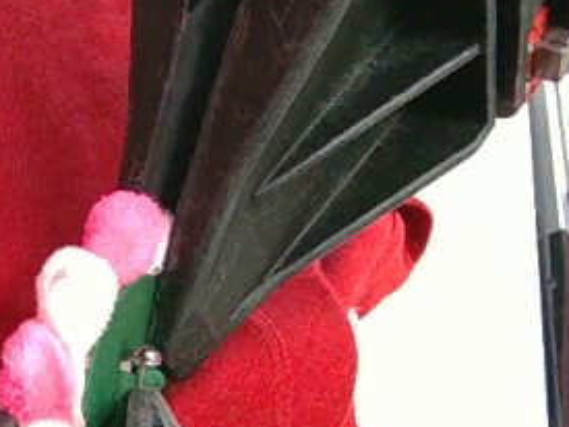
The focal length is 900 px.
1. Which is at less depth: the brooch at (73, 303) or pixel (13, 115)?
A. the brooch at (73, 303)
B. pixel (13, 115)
A. the brooch at (73, 303)
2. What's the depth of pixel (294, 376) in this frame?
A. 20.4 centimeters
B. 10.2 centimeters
A. 20.4 centimeters
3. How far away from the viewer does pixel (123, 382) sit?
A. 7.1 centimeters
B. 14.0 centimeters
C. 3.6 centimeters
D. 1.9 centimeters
B. 14.0 centimeters
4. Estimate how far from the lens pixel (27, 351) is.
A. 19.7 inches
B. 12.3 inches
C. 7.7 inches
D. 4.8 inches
D. 4.8 inches
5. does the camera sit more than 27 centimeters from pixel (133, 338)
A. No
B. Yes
A. No
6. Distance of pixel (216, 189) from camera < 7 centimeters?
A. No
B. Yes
A. No
